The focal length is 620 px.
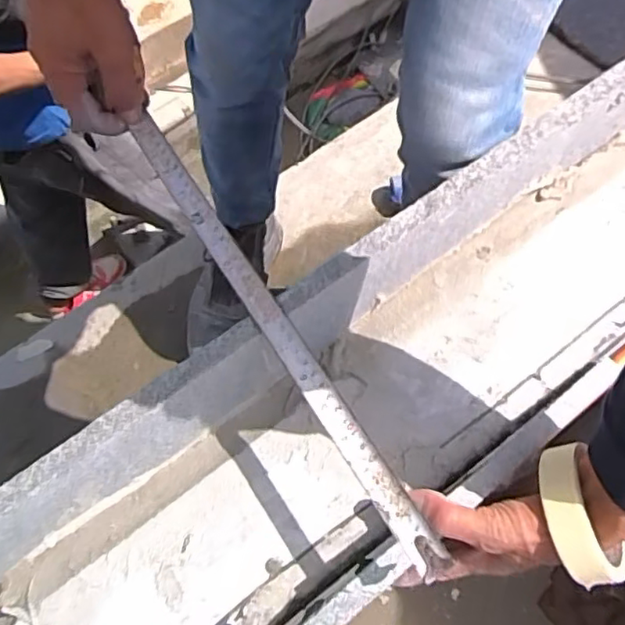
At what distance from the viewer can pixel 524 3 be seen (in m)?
0.441

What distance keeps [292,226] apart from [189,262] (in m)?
0.189

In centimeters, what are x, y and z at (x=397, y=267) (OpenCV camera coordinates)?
(7.0, -3.7, 51.3)

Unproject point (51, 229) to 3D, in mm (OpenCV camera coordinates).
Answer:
(-676, -215, 1602)

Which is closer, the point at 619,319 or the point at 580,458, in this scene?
the point at 580,458

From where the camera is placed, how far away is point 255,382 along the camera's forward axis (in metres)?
0.521

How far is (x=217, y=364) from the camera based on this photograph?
437 millimetres

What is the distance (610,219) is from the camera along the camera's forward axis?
1.928 ft

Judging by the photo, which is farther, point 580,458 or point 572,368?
point 572,368

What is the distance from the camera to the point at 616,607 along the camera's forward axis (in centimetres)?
147.4

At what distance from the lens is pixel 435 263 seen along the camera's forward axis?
1.877ft

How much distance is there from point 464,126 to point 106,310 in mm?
739

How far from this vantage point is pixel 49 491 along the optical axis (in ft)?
1.383

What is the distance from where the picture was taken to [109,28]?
44.2 cm

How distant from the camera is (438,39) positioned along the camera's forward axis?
0.466m

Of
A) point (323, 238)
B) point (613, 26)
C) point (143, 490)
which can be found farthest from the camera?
point (613, 26)

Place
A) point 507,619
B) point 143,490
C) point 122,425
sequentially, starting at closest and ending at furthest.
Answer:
1. point 122,425
2. point 143,490
3. point 507,619

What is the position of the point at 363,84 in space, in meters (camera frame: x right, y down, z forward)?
(0.183, -0.821, 2.224)

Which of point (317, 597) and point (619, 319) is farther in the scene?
point (619, 319)

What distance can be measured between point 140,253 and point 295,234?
103.9cm

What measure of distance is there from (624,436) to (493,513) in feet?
0.370

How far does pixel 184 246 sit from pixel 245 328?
0.659m

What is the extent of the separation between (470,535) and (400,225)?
227 millimetres
